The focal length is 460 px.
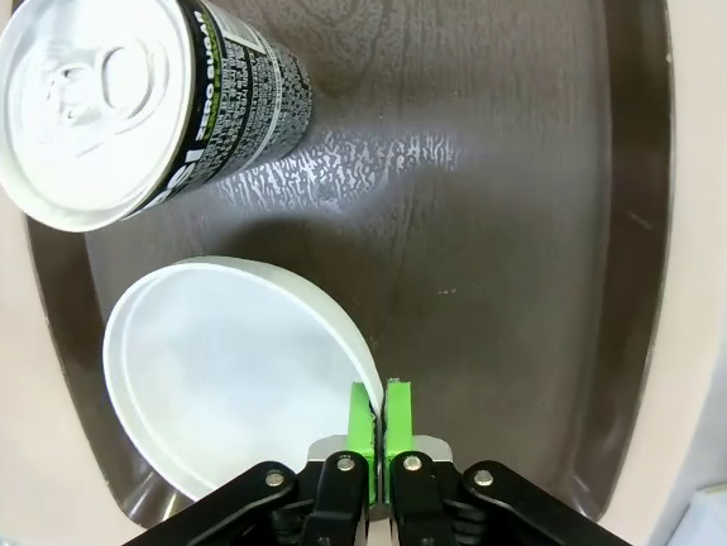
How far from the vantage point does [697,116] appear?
0.169 metres

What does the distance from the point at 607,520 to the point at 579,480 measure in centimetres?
6.9

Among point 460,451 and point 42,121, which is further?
point 460,451

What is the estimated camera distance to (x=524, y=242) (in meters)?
0.190

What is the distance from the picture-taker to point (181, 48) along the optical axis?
64mm

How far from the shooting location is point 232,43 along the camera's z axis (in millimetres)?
82

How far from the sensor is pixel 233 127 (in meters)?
0.090

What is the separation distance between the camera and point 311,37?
16.7 cm

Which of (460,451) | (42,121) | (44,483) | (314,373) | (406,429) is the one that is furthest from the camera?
(44,483)

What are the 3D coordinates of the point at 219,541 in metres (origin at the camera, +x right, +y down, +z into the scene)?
(-0.030, 0.055, 0.079)

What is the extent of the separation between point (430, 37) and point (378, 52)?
0.022 m

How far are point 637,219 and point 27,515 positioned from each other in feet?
1.630

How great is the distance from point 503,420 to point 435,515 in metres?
0.152

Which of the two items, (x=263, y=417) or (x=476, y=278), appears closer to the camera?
(x=263, y=417)

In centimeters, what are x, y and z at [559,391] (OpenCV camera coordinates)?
(9.9, 6.0, 21.3)

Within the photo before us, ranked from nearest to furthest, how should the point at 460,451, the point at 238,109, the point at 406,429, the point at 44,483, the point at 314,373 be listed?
the point at 238,109
the point at 406,429
the point at 314,373
the point at 460,451
the point at 44,483

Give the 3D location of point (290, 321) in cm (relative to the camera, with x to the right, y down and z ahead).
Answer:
(-2.5, 1.6, 15.3)

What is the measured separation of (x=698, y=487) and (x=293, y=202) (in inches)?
78.61

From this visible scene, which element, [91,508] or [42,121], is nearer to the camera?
[42,121]

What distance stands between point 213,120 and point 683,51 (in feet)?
0.692

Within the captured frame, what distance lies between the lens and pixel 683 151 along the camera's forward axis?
175 mm

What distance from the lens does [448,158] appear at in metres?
0.181

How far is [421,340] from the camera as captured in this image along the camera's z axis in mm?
206
